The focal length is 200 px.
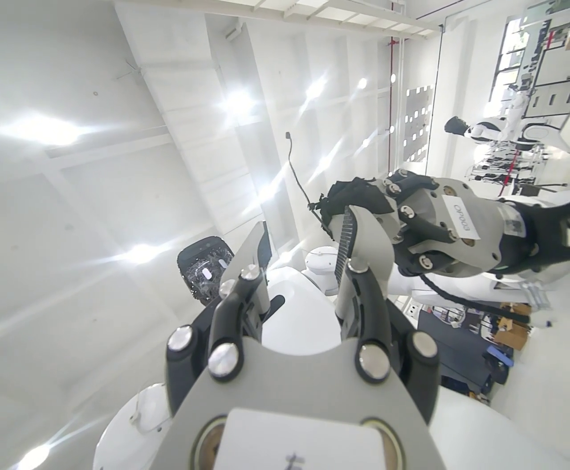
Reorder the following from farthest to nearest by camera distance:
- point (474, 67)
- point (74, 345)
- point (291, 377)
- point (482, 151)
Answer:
1. point (482, 151)
2. point (474, 67)
3. point (74, 345)
4. point (291, 377)

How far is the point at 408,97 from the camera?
21.316 feet

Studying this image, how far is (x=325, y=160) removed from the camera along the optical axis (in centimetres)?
579.1

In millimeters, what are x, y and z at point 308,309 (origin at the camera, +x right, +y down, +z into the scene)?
(13, 176, 385)

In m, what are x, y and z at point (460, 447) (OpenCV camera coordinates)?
(0.170, 0.245, 0.211)

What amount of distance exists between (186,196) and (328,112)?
4.301m

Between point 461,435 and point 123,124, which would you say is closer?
point 461,435

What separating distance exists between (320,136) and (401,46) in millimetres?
3995

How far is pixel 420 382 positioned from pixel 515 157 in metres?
7.209

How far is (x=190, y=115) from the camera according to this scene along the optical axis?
4096mm

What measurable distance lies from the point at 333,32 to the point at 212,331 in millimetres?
7107

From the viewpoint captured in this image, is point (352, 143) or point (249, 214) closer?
point (249, 214)

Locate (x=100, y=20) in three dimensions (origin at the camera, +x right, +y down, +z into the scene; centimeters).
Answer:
(-339.0, -334.7, 329.6)

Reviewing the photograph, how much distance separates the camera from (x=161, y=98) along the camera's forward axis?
3.814 metres

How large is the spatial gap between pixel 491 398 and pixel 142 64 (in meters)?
9.354

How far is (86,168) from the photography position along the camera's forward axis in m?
3.600

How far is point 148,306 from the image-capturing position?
4.255 m

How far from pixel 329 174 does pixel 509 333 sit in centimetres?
495.9

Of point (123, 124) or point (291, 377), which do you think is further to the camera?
point (123, 124)

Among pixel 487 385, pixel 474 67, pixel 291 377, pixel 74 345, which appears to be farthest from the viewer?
pixel 474 67

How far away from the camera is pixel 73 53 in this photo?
322.8 cm

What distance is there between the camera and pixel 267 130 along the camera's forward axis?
4962 mm

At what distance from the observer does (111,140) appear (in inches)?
148.23
